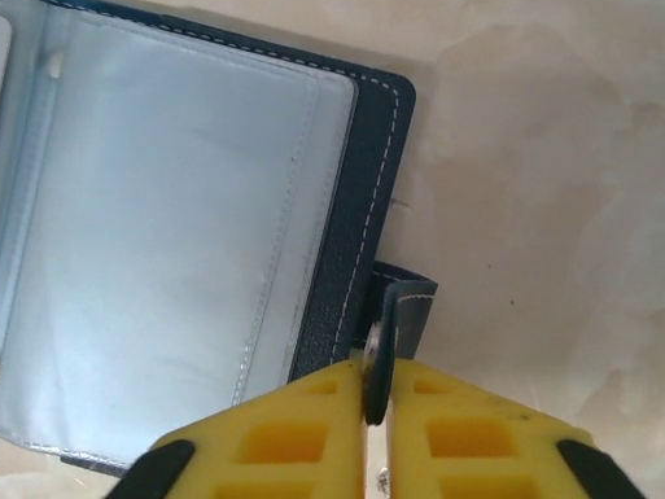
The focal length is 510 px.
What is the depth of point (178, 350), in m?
0.122
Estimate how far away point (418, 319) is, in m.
0.118
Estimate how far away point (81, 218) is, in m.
0.119
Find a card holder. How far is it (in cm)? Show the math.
Location: (188, 178)
Edge pixels: (114, 466), (188, 22)
Size in the image = √((188 − 114)² + (466 − 22)²) = 450 px
Real size ≈ 10.8 cm
Distance from the camera = focal length × real size / size in the image = 510 × 10.8 / 450 = 12.2 cm
